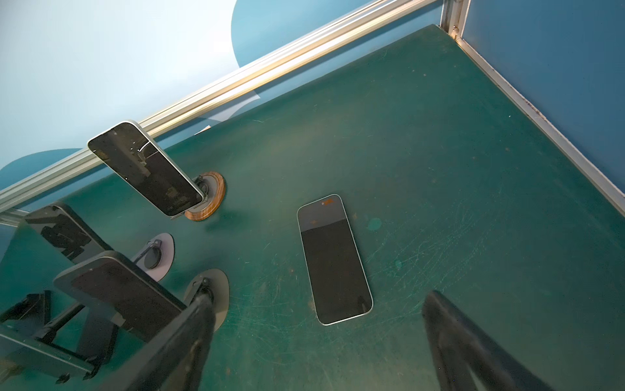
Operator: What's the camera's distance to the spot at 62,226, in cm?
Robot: 28.5 cm
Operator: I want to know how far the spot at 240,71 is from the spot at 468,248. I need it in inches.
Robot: 17.2 in
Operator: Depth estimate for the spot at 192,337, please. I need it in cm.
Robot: 8.0 cm
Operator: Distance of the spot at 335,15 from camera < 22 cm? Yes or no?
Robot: No
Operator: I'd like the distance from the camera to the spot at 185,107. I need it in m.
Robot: 0.419 m
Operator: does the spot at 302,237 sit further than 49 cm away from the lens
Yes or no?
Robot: No
